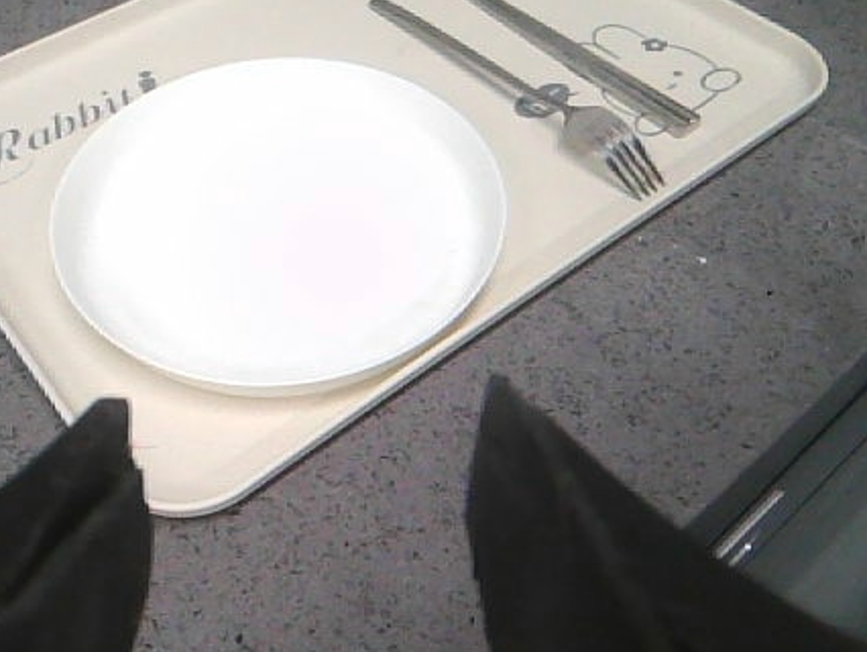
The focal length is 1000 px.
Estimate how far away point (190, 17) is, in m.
0.520
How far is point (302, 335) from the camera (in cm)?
37.4
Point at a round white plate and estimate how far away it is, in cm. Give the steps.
Position in the image: (281, 223)
Endpoints: (51, 227), (503, 227)
Apparent size = 503 - 51 = 452 px
Real size ≈ 17.9 cm
Depth = focal length * real size / apparent size = 1000 * 17.9 / 452 = 39.6 cm
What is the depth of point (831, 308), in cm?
37.8
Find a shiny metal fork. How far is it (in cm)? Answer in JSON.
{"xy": [597, 133], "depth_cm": 42.8}
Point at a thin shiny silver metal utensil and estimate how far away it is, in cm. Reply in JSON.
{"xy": [581, 60], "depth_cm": 48.0}
